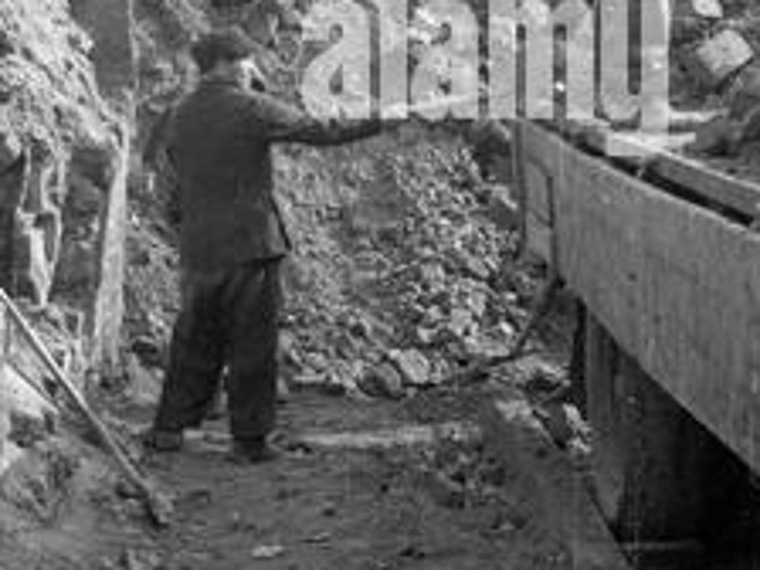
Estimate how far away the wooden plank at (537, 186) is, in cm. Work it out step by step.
Edge pixels: (538, 159), (539, 216)
Actual size ≈ 21.0 cm
Size in pixels = √((539 − 538)² + (216 − 159)²) = 57 px
Focal length ≈ 1690 px
Distance = focal length × actual size ÷ size in pixels = 1690 × 21.0 ÷ 57 = 622.6 cm
